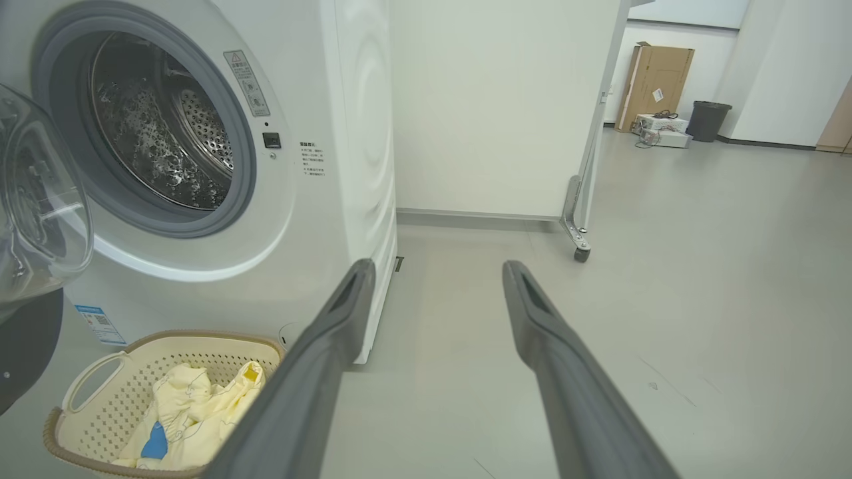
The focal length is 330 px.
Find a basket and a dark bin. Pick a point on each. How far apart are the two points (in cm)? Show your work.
Basket: pixel (93, 372), depth ≈ 47.7 cm
Dark bin: pixel (707, 120), depth ≈ 241.9 cm
Gap in the image plane ≈ 293.6 cm
Depth gap = 241.9 - 47.7 = 194.2 cm
Distance = √(gap in the image plane² + depth gap²) = √(293.6² + 194.2²) = 352.0 cm
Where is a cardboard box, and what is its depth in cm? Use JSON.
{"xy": [655, 80], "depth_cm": 253.8}
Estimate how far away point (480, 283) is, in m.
0.966
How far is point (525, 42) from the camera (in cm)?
88.1
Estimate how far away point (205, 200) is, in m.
0.597
